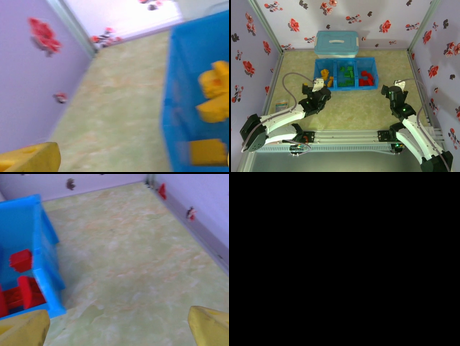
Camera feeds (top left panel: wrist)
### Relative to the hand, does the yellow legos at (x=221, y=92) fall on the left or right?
Right.

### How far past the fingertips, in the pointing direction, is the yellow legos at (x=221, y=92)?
0.172 metres.

